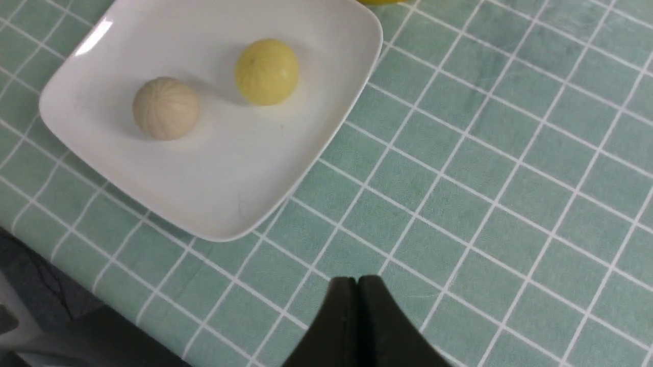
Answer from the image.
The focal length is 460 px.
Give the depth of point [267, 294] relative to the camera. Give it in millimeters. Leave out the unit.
375
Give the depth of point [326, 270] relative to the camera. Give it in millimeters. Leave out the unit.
377
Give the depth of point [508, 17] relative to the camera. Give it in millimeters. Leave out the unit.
421
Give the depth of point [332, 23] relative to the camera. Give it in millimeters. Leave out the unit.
417
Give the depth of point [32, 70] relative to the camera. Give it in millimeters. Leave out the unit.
464
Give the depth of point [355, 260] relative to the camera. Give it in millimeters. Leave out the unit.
377
